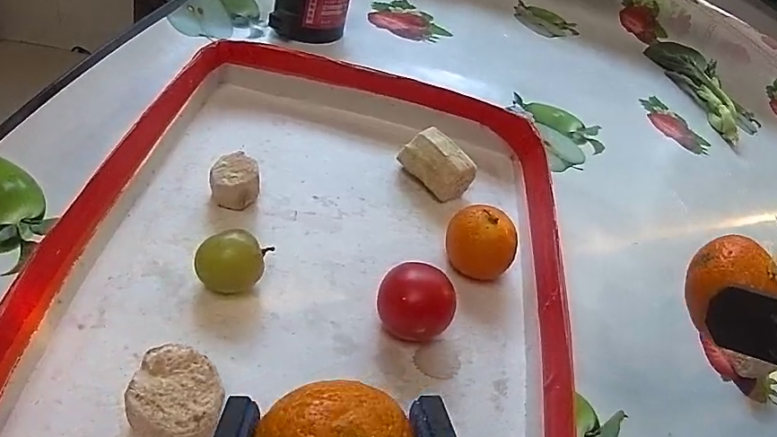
Q1. Trimming the picture from its right side, which would disappear sooner: the tomato near (416, 301) or the green fruit near (228, 263)?
A1. the tomato

Q2. The gripper is over the tomato near (416, 301) and must go to the green fruit near (228, 263). Which way across the image should it move, left or right?
A2. left

